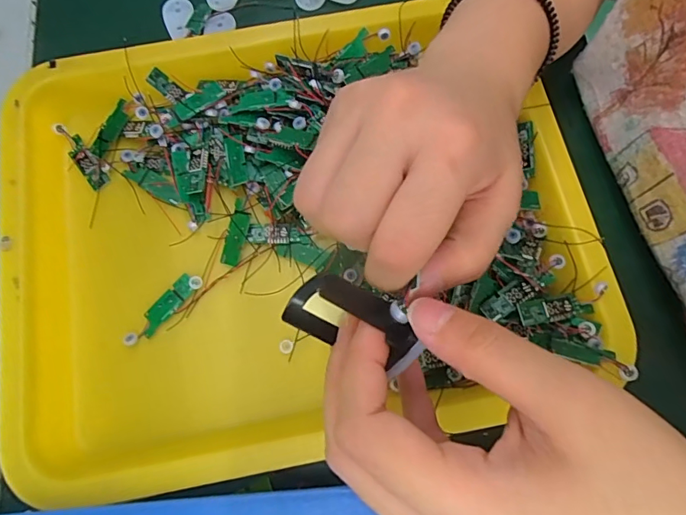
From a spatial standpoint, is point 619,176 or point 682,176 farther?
point 619,176

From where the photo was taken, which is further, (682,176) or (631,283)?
(631,283)

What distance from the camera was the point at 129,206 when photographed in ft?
0.96

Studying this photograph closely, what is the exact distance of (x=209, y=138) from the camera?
0.29 meters

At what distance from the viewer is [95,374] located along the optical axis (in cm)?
26.2

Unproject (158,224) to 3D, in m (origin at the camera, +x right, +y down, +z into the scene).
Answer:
(-0.116, -0.021, 0.290)

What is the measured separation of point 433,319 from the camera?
148 millimetres

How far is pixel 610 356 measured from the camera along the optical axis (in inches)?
9.64

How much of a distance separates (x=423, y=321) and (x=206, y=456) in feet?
0.49

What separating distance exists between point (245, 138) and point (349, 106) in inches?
5.73

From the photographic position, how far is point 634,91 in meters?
0.27

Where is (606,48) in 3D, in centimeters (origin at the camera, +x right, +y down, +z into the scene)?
(14.8, -11.8, 26.6)

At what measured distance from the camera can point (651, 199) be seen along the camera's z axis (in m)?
0.26

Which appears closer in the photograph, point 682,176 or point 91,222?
point 682,176

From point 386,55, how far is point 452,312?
215 millimetres

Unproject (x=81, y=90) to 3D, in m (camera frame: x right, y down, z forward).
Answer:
(-0.172, -0.109, 0.298)

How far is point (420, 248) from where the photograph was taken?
0.472 feet

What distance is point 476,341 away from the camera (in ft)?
0.45

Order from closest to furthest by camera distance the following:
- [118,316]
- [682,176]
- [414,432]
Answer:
[414,432]
[682,176]
[118,316]

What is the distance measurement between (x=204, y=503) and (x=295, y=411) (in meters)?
0.07

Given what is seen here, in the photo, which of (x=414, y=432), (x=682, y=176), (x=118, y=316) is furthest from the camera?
(x=118, y=316)

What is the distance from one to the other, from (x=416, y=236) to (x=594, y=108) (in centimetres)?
22.8

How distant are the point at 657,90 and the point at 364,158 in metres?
0.19
